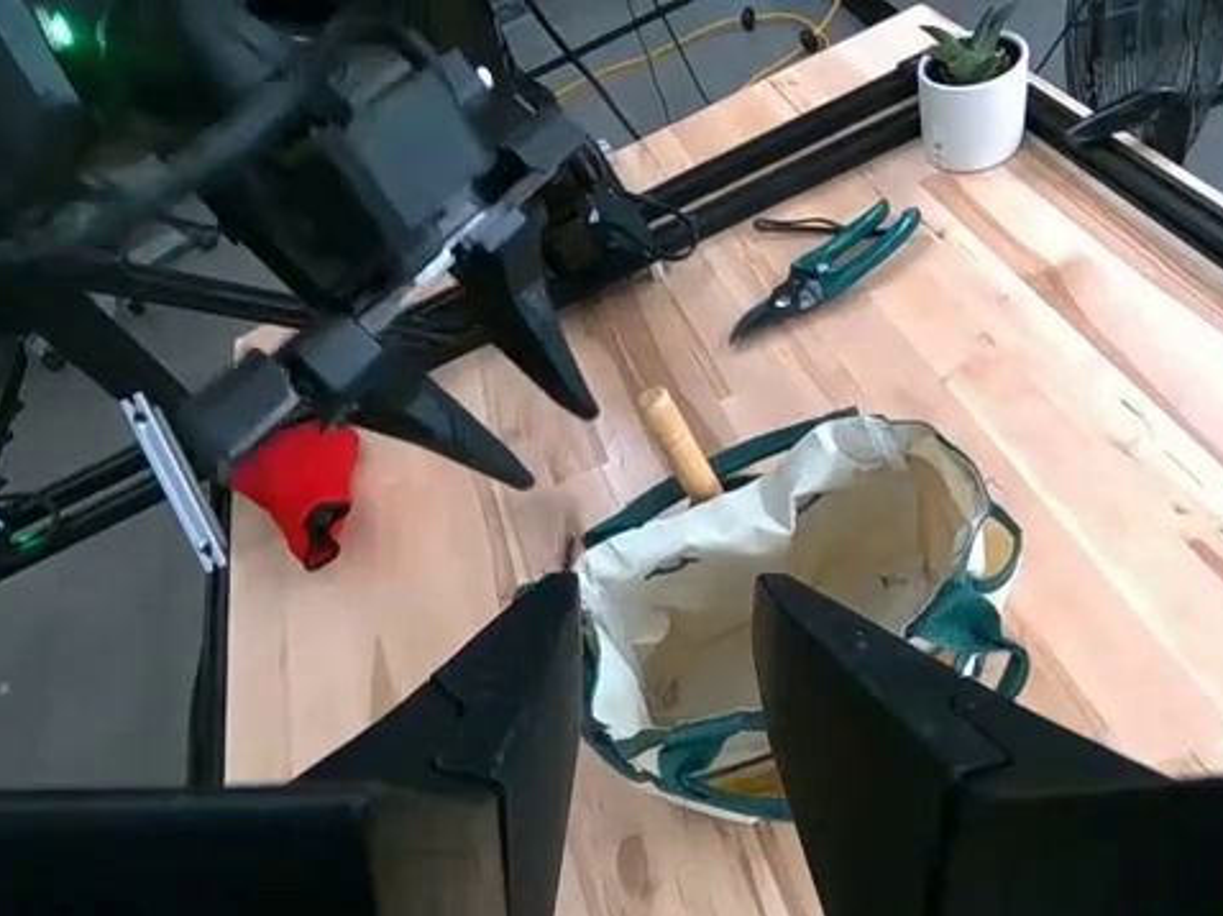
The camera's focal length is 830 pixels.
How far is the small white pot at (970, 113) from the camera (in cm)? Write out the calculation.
Physical size ~ 7.4 cm
Opposite edges: (919, 101), (1024, 101)
Size in the image = 1024 - 919 = 105 px
Distance from the camera = focal length * physical size / size in the image = 830 * 7.4 / 105 = 58.5 cm
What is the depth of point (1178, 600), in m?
0.416
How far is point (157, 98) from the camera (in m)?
0.221
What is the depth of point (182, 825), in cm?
3.5
